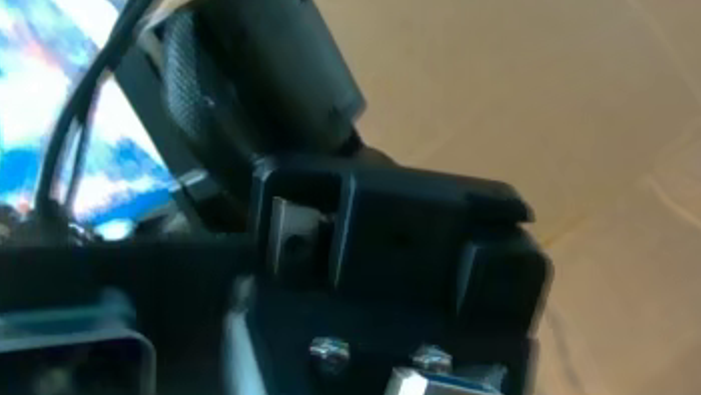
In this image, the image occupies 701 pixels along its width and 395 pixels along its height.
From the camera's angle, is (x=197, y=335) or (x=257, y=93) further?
(x=257, y=93)

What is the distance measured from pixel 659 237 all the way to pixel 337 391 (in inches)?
27.63

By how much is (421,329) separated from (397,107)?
763mm

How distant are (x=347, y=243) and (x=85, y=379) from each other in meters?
0.06

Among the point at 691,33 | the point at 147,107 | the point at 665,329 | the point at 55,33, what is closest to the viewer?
the point at 147,107

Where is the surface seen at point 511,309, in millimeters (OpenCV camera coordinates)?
(35, 25, 139)

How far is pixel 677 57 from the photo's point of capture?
0.83 m

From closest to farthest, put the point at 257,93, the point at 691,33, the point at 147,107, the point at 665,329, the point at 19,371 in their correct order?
the point at 19,371 → the point at 257,93 → the point at 147,107 → the point at 665,329 → the point at 691,33

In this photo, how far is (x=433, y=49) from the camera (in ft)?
2.81

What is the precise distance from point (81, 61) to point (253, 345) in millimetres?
887

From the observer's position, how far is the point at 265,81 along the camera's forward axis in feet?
0.66

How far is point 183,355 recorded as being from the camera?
164 mm

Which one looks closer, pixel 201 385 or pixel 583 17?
pixel 201 385

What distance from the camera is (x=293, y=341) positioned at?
0.415ft

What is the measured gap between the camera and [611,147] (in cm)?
87.1

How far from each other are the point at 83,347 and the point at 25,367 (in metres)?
0.01

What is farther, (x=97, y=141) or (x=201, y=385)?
(x=97, y=141)

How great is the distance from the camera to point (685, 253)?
2.167 feet

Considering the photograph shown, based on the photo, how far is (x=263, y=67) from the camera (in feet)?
0.66

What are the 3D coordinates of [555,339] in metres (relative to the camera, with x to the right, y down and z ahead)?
(0.232, 0.160, 0.711)

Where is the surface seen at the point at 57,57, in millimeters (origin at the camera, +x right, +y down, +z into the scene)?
(-397, -189, 916)

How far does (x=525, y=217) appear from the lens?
15.2cm
